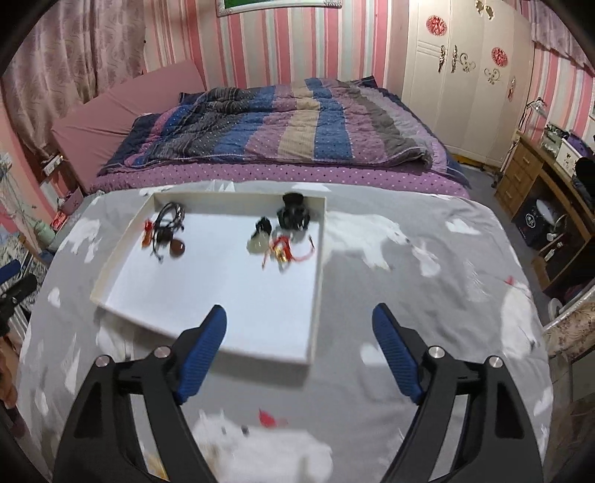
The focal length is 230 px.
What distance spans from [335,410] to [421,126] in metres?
1.568

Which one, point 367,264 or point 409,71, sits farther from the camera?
point 409,71

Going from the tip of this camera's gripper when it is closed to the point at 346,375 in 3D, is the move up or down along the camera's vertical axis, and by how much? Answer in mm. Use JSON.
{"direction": "down", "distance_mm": 105}

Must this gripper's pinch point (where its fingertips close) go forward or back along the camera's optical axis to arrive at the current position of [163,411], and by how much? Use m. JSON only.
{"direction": "back", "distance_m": 0.084}

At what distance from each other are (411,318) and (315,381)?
0.141m

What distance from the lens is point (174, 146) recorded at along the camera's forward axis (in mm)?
1056

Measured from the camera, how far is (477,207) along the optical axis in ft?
1.244

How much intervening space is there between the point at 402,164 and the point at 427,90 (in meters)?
1.447

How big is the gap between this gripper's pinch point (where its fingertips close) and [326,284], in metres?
0.164

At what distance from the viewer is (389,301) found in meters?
0.268

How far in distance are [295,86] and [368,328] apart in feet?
7.655

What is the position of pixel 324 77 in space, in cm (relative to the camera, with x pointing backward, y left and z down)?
(-208.7, -30.2, -188.8)

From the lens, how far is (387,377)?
209 millimetres

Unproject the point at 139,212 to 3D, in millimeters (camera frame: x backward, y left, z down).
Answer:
(-340, 288, -58)

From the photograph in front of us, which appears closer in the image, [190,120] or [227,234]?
[227,234]

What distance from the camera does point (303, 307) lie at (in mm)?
269

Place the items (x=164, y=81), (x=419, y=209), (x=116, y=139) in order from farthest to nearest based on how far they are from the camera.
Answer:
1. (x=164, y=81)
2. (x=116, y=139)
3. (x=419, y=209)

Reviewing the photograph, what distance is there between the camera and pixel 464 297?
0.259 meters

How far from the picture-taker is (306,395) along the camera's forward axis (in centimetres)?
20.3

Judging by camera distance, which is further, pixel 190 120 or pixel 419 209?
pixel 190 120

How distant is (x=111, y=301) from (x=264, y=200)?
305 mm

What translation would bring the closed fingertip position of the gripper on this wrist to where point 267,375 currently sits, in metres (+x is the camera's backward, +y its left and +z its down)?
(-0.088, 0.035, 0.105)

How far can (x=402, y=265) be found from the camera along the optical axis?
0.986ft

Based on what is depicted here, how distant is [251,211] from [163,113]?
1.568m

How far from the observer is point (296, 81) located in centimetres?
209.3

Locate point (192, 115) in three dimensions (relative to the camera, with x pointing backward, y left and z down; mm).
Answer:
(-1326, 755, -923)

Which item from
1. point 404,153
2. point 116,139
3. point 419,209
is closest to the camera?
point 419,209
